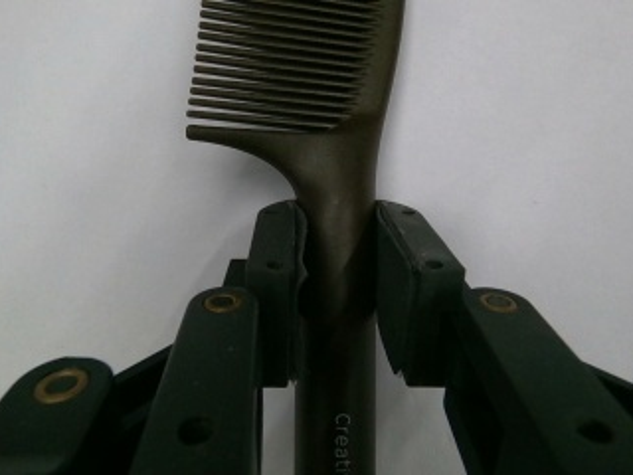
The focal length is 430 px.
Query: distance from camera to the dark comb seen at (323, 119)? Tell me briefly.
Result: That's 3.6 inches.
Query: How far into the scene is the white table seen at (44, 149), counting from the camera? Tell me briefly.
Result: 4.3 inches or so.
Query: What's the distance from my viewpoint to the spot at pixel (268, 313)? Tell me briefly.
Result: I'd say 2.9 inches.
Query: In this picture, how far from the camera is the spot at pixel (46, 194)? Tell me briefly.
Result: Roughly 4.3 inches from the viewpoint.
Query: depth of the spot at pixel (335, 167)
Tell me briefly.
Result: Somewhere near 3.5 inches.
Query: How far does the camera sit from the spot at pixel (620, 414)? Tell me briefly.
Result: It's 1.9 inches away.
Query: The dark comb seen at (323, 119) to the spot at pixel (335, 167), how far? Tell me briefly.
Result: Around 0.4 inches, point to point.
